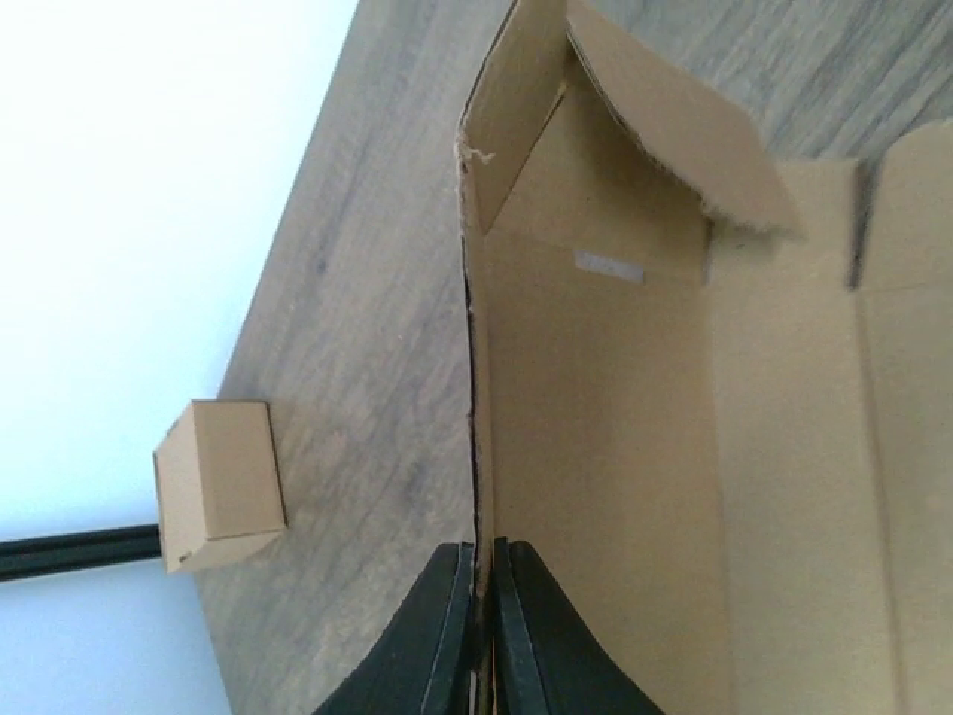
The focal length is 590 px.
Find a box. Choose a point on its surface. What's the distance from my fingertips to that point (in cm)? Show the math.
Where the fingertips would meet: at (486, 575), depth ≈ 9.5 cm
Box: at (216, 472), depth ≈ 43.8 cm
Forward = object depth - fingertip depth = 43.8 - 9.5 = 34.3 cm
Right of the fingertips ≈ -20.1 cm
Down from the fingertips ≈ 4.8 cm
Straight-line distance = sqrt(forward^2 + right^2 + down^2) = sqrt(34.3^2 + (-20.1)^2 + 4.8^2) = 40.0 cm
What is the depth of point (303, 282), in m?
0.467
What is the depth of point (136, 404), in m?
0.567
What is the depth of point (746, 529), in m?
0.182
